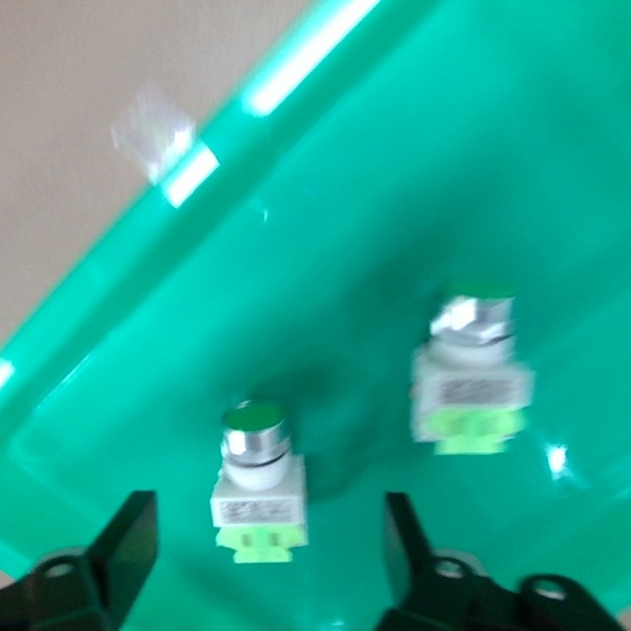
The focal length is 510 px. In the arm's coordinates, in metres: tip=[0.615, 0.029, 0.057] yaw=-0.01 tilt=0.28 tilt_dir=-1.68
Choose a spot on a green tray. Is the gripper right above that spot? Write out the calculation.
Green tray: pixel (420, 147)
Spot straight below the gripper: (278, 443)
Gap right in the image ≈ 0.053 m
Gap up in the image ≈ 0.109 m
Image right, in the arm's axes = (cos(yaw), sin(yaw)) = (cos(-0.01), sin(-0.01)) = (1.000, -0.010)
Image up, in the arm's axes = (-sin(yaw), cos(yaw)) = (0.010, 1.000)
Move = gap right · image right + gap up · image up = 0.053 · (1.000, -0.010) + 0.109 · (0.010, 1.000) = (0.054, 0.108) m
New position = tip + move = (0.615, 0.029) + (0.054, 0.108) = (0.669, 0.137) m
Distance to move = √(0.054² + 0.108²) = 0.121 m
Lined up (within 0.02 m)? 0.121 ≥ 0.02, so no
